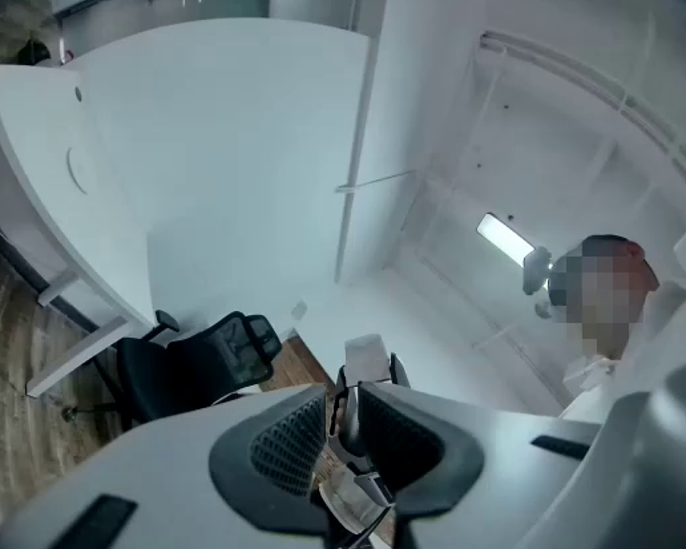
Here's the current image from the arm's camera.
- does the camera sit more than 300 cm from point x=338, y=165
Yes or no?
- no
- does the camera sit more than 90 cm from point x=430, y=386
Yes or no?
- yes
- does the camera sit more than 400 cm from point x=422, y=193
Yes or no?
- no
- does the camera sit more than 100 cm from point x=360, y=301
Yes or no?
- yes
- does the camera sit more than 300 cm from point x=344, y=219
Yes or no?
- no
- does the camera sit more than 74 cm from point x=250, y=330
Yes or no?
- yes
